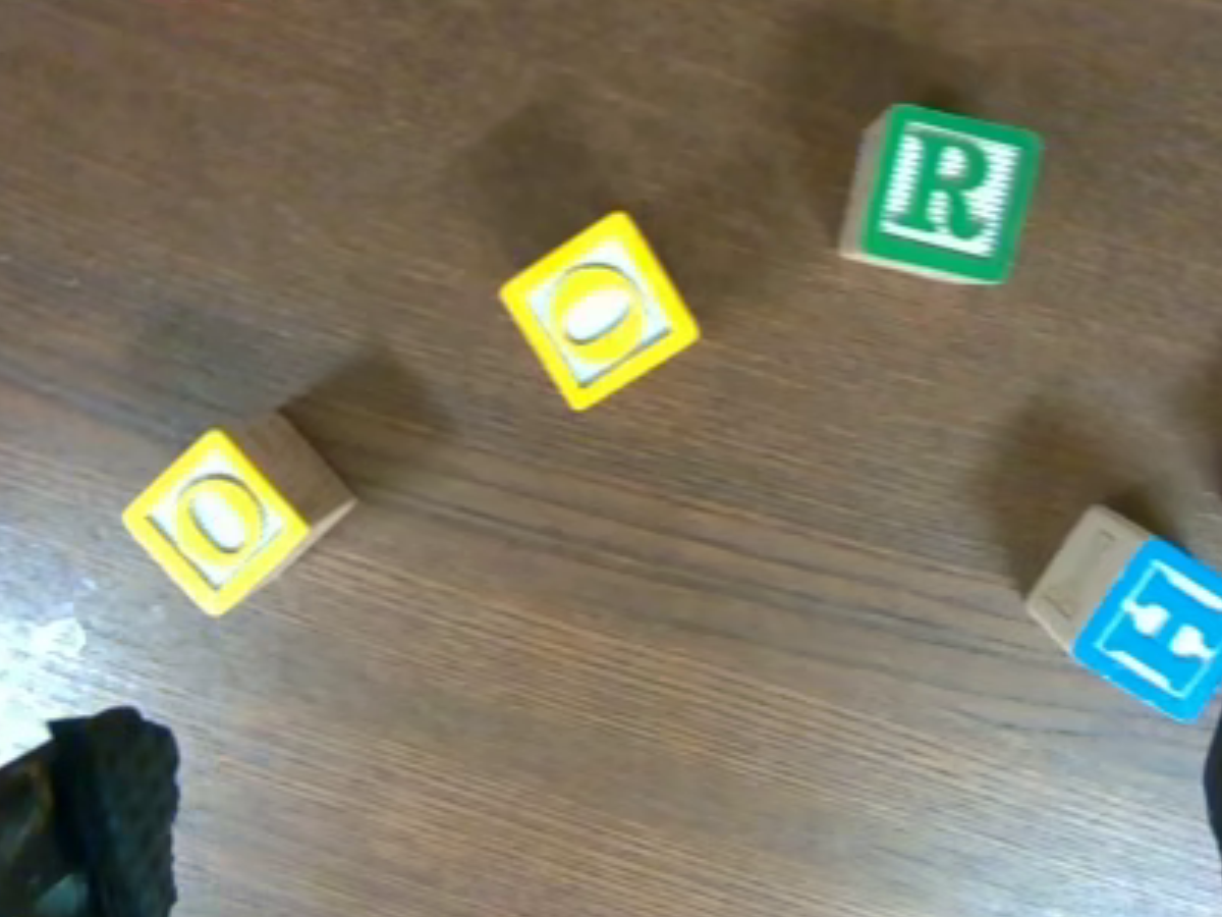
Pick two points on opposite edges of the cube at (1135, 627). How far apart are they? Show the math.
Actual span ~ 2.9 cm
Edge pixels: (1106, 676), (1181, 554)
Span in the image = sqrt((1181 - 1106)**2 + (676 - 554)**2) = 143 px
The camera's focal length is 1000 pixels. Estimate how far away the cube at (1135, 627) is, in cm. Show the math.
Distance = focal length * actual span / span in the image = 1000 * 2.9 / 143 = 20.3 cm
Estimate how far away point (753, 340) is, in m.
0.23
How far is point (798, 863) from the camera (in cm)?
24.5
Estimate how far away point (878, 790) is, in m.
0.24
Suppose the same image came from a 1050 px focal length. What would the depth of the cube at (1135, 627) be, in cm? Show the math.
Distance = focal length * actual span / span in the image = 1050 * 2.9 / 143 = 21.3 cm
